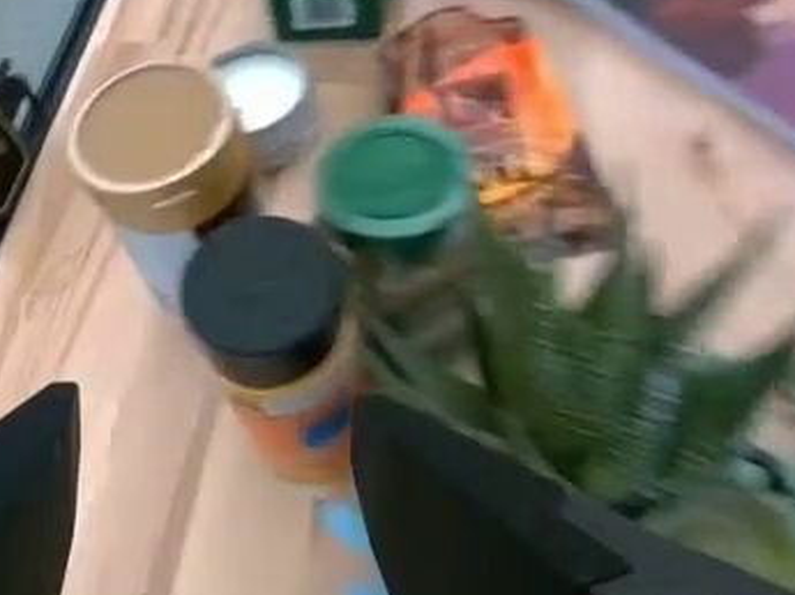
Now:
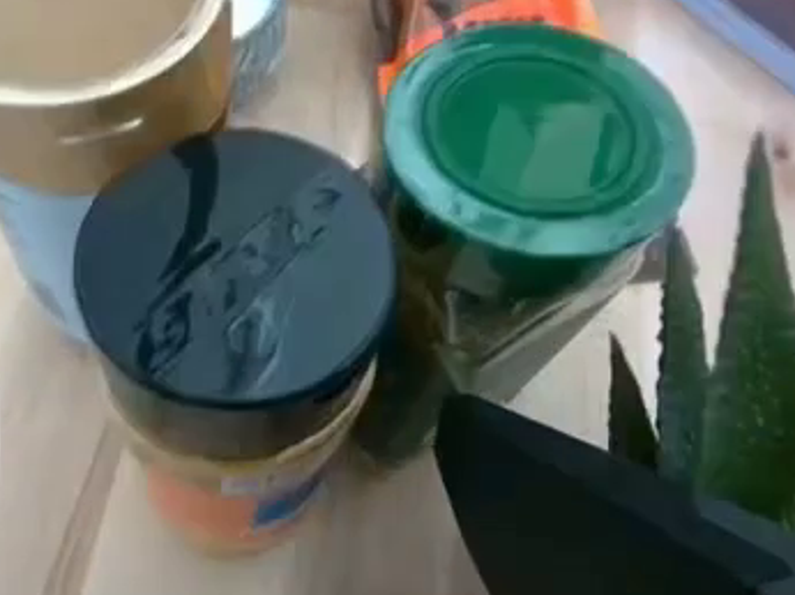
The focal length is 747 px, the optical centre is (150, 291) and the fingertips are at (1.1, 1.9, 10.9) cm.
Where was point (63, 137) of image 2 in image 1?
[155, 203]
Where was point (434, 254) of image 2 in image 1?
[363, 251]
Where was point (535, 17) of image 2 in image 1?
[497, 72]
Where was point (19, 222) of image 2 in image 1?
[142, 255]
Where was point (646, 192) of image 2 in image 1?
[445, 193]
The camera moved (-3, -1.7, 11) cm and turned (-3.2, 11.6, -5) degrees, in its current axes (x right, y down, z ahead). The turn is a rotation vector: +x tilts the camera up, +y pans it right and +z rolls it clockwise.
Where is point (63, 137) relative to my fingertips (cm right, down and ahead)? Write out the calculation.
Same point in image 1: (155, 203)
Lens distortion: small
Without the rotation = (155, 203) rotated by (3.2, -11.6, 5) degrees = (11, 152)
Disparity in x = 11 - 63 = -52 px
Pixels from centre = 11 - 150 = -139 px
Depth = (focal length * move right - pixels from centre * move ahead) / disparity = (747 * (-3) - (-139) * 11) / (-52) = (-2241 - (-1529)) / (-52) = -712 / (-52) = 13.7 cm
Right of the camera = (x - centre x) * depth / focal length = (63 - 150) * 13.7 / 747 = -1.6 cm
Down from the camera = (y - centre y) * depth / focal length = (137 - 291) * 13.7 / 747 = -2.8 cm
From the fingertips = (right, down, depth) - fingertips = (-1.6, -2.8, 13.7) - (1.1, 1.9, 10.9) = (-2.7, -4.7, 2.8) cm
Between the fingers? no
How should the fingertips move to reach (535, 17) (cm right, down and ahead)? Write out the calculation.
Same point in image 1: (497, 72)
Lens distortion: small
Without the rotation = (497, 72) rotated by (3.2, -11.6, 5) degrees = (349, 66)
Disparity in x = 349 - 535 = -186 px
Pixels from centre = 349 - 150 = 199 px
Depth = (focal length * move right - pixels from centre * move ahead) / disparity = (747 * (-3) - 199 * 11) / (-186) = (-2241 - 2189) / (-186) = -4430 / (-186) = 23.8 cm
Right of the camera: about 12.4 cm
Down from the camera: about -8.8 cm
From the fingertips = (right, down, depth) - fingertips = (12.4, -8.8, 23.8) - (1.1, 1.9, 10.9) = (11.3, -10.7, 12.9) cm
Between the fingers? no
